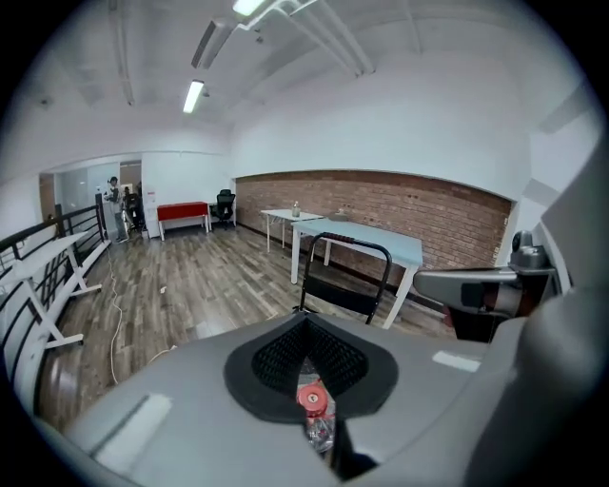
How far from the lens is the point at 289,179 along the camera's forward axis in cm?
244.9

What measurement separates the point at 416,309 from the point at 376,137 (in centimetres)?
201.0

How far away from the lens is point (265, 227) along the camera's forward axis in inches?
125.85

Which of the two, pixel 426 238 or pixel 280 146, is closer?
pixel 426 238

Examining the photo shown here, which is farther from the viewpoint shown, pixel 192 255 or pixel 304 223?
pixel 192 255

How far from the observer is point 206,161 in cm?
315.2

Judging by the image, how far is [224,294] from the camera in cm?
137.2

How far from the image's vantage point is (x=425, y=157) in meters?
1.046

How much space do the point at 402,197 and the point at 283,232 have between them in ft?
6.788

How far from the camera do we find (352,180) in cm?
170.7

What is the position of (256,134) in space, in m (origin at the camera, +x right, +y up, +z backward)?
(-1.071, 2.480, -2.704)

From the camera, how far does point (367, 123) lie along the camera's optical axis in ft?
4.303

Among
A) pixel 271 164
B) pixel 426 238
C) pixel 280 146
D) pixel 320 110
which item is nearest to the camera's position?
pixel 426 238

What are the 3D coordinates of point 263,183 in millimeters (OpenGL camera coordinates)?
(-911, 1364, -3015)

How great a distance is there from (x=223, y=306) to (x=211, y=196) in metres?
3.551

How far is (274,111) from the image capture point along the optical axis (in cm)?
222.0

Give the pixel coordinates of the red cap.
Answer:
[310, 397]

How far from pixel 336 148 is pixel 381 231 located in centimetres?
121.0
